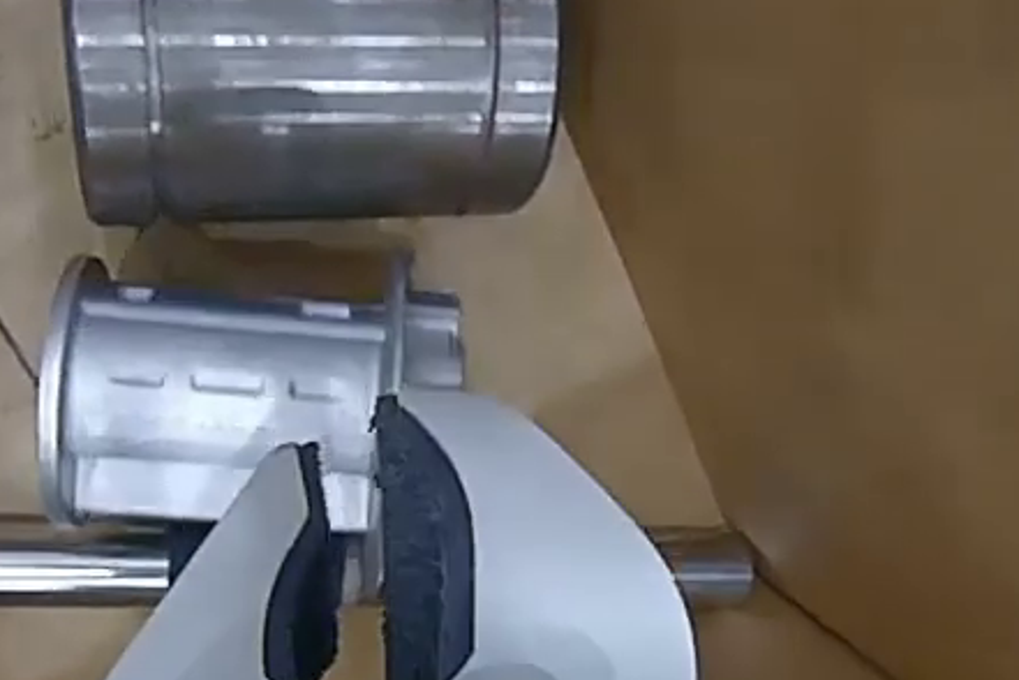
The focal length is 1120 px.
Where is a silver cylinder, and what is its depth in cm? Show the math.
Position in the image: (283, 49)
Edges: (65, 49), (559, 33)
Span in pixels = √((559 - 65)² + (49 - 33)²) = 494 px
Physical span ≈ 6.8 cm
Distance from the camera = focal length · physical span / span in pixels = 1120 · 6.8 / 494 = 15.4 cm
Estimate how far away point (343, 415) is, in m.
0.17
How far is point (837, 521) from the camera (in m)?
0.19
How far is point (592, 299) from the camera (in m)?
0.22
